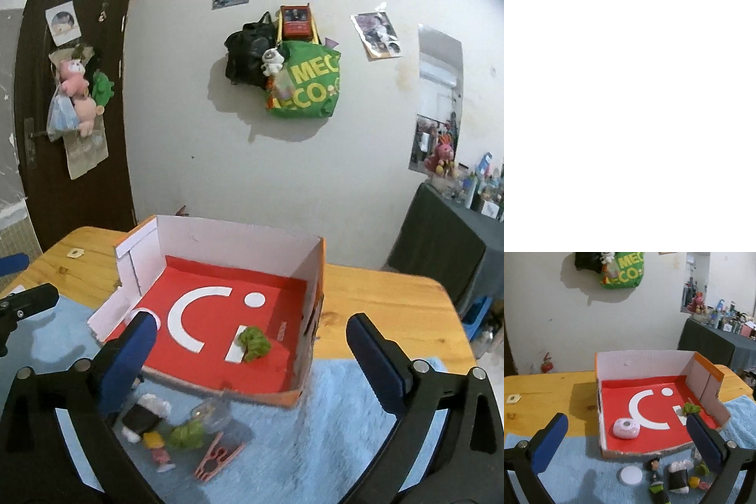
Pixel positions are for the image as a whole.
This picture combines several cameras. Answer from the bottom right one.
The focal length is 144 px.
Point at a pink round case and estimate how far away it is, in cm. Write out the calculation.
Pixel: (626, 428)
Endpoints: (612, 427), (640, 429)
Apparent span = √((640 - 612)² + (429 - 427)²) = 28 px
Real span ≈ 5.2 cm
Depth = focal length · real span / apparent span = 144 · 5.2 / 28 = 26.7 cm
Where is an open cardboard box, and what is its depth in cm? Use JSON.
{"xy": [643, 360], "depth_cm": 36.9}
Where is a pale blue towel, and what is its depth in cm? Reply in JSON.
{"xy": [589, 477], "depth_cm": 18.9}
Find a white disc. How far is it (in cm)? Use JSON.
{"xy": [630, 475], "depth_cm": 19.2}
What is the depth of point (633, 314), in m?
1.21
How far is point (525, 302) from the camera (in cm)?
94.1
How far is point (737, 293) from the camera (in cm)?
116.2
